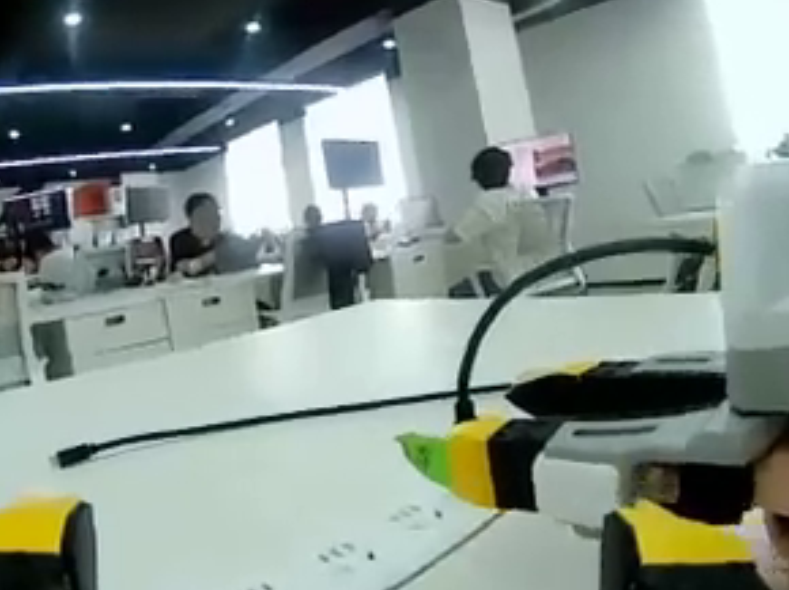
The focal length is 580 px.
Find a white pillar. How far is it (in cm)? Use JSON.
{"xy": [466, 91], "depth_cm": 417.3}
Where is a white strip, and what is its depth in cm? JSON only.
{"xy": [72, 85], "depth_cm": 451.4}
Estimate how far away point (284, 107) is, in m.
6.319
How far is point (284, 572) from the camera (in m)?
0.215
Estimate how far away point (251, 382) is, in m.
0.566
